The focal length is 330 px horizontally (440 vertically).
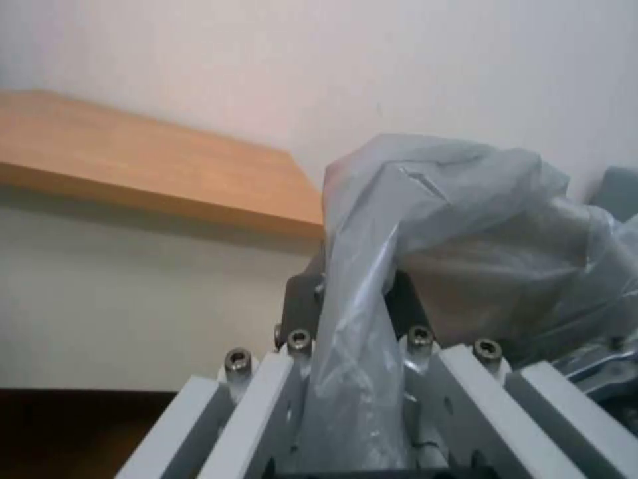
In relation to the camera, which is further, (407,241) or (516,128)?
(516,128)

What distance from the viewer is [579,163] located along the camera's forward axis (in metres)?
0.83

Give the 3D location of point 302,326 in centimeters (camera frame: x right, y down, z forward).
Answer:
(-0.6, 2.2, 11.2)

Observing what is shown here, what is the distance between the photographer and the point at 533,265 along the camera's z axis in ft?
0.47

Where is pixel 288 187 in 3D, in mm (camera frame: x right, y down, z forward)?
(-36, -49, 393)

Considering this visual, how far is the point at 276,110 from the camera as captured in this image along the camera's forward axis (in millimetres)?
602

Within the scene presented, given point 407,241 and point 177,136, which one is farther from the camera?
point 177,136

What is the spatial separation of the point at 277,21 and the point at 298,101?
10.7cm

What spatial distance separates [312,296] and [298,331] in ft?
0.07

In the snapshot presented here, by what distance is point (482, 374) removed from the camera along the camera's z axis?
0.08 m

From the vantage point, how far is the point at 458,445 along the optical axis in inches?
3.25

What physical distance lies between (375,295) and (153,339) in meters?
0.30

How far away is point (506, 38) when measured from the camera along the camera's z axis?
2.247 feet

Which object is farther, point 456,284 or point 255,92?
point 255,92

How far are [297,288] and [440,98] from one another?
0.66m

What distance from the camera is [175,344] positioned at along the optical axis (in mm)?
333

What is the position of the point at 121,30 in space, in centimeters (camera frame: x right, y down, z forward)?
(-31.0, -25.1, 50.5)

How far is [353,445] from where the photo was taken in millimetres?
88

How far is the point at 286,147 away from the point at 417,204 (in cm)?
53.1

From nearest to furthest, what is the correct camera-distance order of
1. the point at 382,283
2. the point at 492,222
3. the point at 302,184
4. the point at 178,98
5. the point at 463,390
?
the point at 463,390 < the point at 382,283 < the point at 492,222 < the point at 302,184 < the point at 178,98

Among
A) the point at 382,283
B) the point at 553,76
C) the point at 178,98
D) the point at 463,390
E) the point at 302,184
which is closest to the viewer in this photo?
the point at 463,390

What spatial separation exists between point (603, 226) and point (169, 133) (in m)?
0.50

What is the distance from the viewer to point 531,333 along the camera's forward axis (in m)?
0.15
